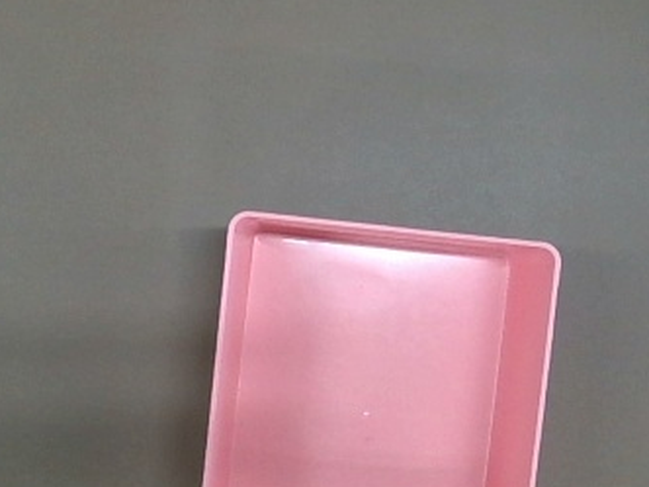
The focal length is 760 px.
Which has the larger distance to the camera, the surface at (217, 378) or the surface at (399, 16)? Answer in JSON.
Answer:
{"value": "surface at (399, 16)"}
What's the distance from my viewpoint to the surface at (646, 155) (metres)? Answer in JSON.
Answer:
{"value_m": 0.644}
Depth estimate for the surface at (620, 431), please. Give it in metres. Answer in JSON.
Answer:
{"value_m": 0.643}
